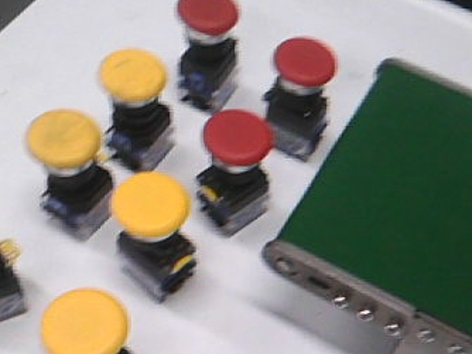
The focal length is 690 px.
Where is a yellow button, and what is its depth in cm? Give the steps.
Location: (85, 329)
Edges: (41, 329), (127, 329)
Apparent span = 127 - 41 = 86 px
Real span ≈ 3.6 cm
Depth = focal length * real span / apparent span = 690 * 3.6 / 86 = 28.9 cm
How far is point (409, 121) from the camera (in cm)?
39.7
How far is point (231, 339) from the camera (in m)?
0.391
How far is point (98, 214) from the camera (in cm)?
40.6
